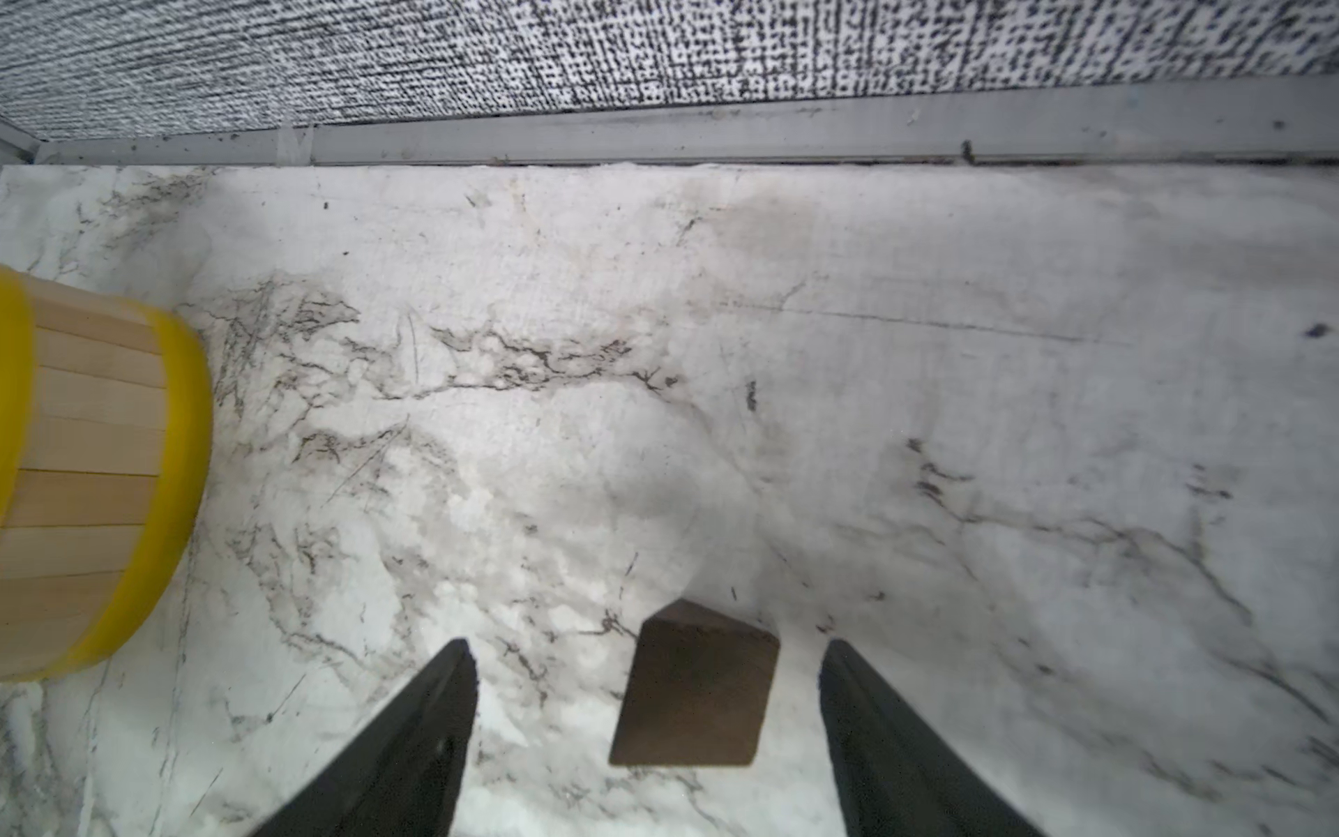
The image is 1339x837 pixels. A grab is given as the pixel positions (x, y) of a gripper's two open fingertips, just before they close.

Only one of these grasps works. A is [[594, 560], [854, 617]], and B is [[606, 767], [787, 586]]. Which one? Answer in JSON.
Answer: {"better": "B", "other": "slips"}

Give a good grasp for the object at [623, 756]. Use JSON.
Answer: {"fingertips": [[619, 639], [792, 726]]}

